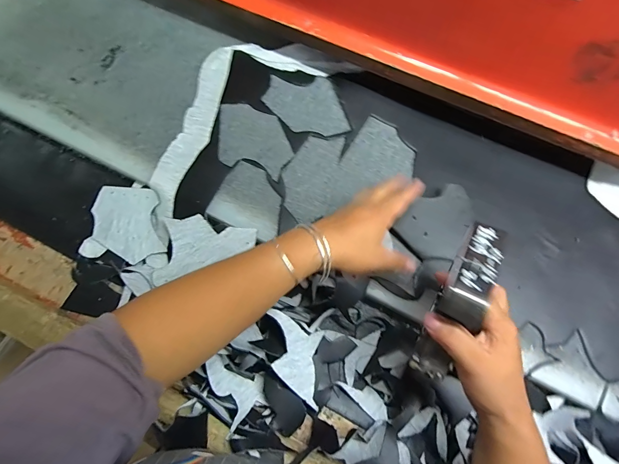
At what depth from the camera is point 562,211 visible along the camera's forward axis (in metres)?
0.452

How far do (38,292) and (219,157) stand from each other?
11.35 inches

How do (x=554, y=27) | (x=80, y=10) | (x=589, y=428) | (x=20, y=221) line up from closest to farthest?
(x=554, y=27) → (x=589, y=428) → (x=20, y=221) → (x=80, y=10)

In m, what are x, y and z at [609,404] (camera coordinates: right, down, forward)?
(0.347, 0.199, 0.380)

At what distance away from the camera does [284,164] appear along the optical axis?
1.533 feet

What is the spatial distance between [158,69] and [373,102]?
13.08 inches

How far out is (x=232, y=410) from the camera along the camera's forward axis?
37.6cm

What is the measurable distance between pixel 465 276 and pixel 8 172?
24.79 inches

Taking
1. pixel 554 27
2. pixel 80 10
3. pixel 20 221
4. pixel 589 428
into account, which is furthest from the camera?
pixel 80 10

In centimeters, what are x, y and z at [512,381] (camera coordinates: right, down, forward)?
(17.5, 12.9, 28.3)

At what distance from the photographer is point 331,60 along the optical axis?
0.488 m

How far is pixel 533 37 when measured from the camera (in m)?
0.351

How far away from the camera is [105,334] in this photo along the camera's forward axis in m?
0.270

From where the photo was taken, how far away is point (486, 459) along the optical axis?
11.73 inches

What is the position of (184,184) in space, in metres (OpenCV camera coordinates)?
(-0.173, -0.066, 0.456)

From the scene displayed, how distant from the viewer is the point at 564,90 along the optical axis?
383 mm

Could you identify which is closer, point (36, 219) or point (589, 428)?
point (589, 428)

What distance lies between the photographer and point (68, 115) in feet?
1.595

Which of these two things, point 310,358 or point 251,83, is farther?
point 251,83

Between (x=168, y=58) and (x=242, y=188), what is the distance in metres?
0.249

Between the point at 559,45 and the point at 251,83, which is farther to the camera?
the point at 251,83

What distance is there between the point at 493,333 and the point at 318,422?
0.737ft

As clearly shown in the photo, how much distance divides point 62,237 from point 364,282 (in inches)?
16.39
